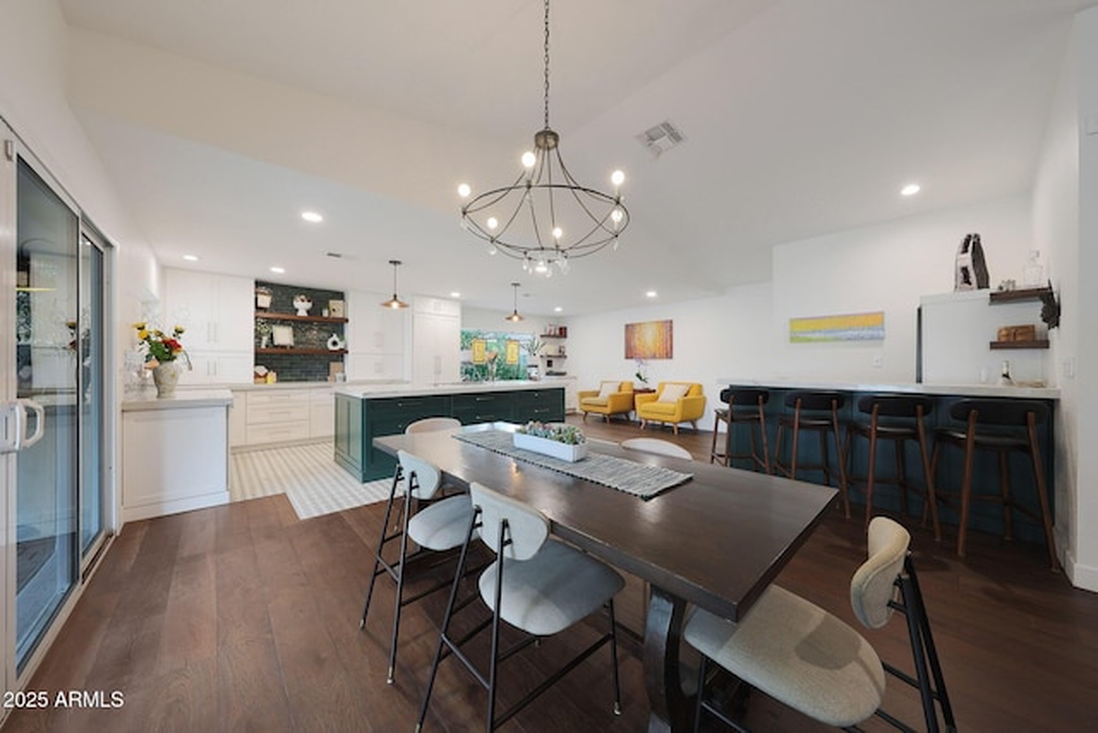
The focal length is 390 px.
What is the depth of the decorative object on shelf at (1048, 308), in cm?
243.2
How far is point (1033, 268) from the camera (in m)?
2.79
